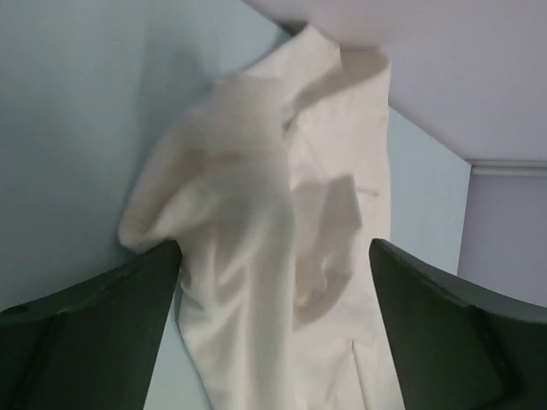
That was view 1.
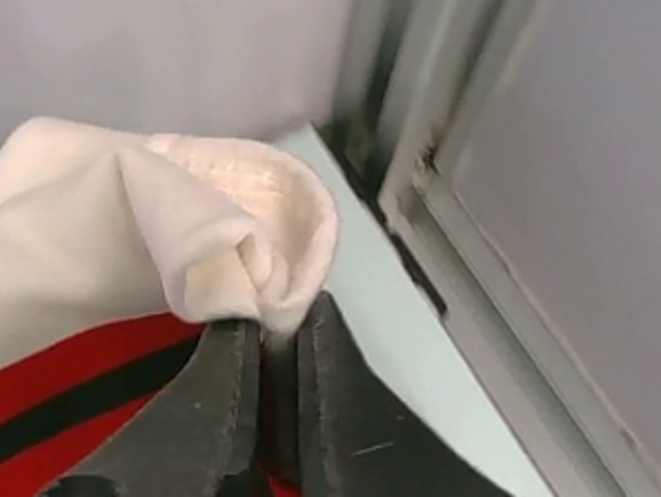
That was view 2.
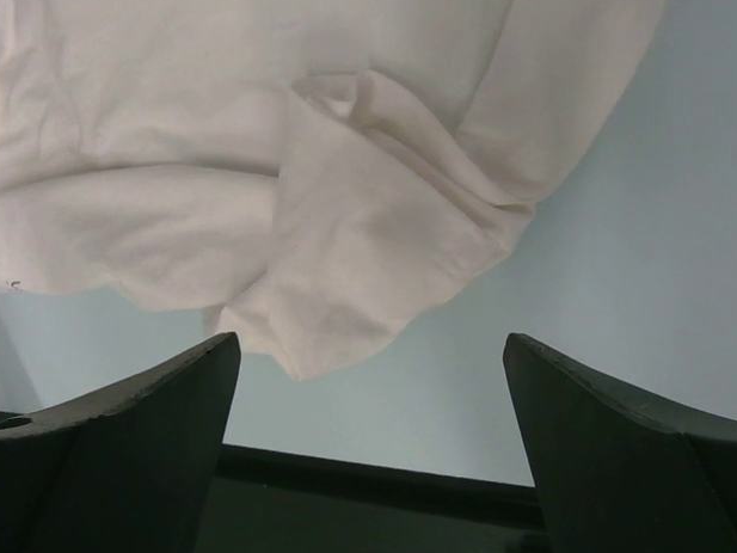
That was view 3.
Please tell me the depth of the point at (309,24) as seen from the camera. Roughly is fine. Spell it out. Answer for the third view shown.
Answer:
two hundred thirty-five millimetres
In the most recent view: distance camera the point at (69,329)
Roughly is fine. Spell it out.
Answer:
four hundred thirteen millimetres
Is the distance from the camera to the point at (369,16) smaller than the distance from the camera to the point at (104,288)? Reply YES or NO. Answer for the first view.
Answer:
NO
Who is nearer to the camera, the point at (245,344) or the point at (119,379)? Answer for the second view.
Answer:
the point at (245,344)
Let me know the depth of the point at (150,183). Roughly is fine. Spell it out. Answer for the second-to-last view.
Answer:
one hundred forty-six millimetres
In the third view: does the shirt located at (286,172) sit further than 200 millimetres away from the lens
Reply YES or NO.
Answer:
YES
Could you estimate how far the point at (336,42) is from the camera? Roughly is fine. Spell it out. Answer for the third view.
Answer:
two hundred thirty-three millimetres
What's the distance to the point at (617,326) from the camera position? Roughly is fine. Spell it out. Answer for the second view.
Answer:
two hundred twenty millimetres
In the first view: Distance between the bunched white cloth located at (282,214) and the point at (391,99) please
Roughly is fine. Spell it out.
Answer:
two hundred twelve millimetres
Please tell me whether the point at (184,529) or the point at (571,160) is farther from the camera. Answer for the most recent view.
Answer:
the point at (571,160)
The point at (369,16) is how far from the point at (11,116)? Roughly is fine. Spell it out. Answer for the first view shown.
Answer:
one hundred seventy-five millimetres
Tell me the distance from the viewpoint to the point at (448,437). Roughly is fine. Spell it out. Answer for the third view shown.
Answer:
two hundred ninety-eight millimetres
